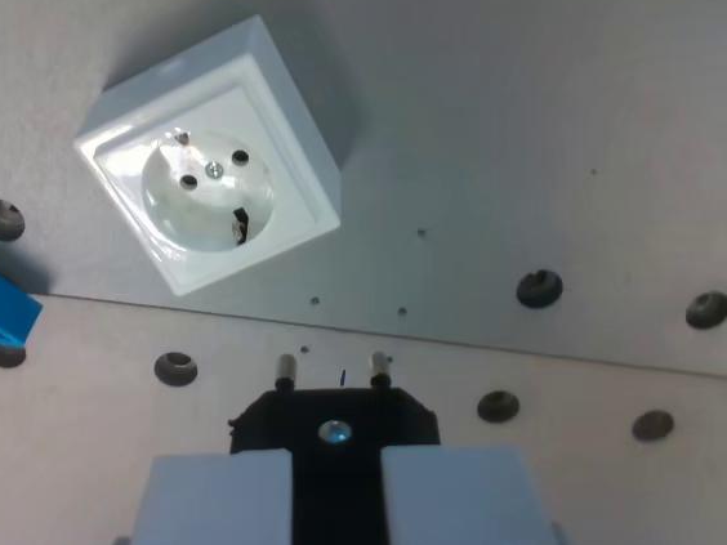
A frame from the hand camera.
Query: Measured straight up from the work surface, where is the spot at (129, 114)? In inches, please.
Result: It's 1.8 inches up.
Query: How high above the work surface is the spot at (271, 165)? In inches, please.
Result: Its height is 2.0 inches.
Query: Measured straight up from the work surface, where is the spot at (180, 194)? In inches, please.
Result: Its height is 1.4 inches.
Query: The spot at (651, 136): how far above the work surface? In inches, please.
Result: Its height is 0.0 inches.
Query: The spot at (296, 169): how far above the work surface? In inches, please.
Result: Its height is 2.0 inches.
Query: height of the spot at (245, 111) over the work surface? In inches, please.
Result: Its height is 2.0 inches.
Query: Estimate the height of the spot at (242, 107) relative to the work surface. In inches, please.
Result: Its height is 2.0 inches.
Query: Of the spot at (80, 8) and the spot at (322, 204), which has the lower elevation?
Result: It's the spot at (80, 8).
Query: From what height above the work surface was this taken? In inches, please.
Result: It's 10.5 inches up.
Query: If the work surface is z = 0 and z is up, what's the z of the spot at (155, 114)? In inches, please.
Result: Its height is 1.9 inches.
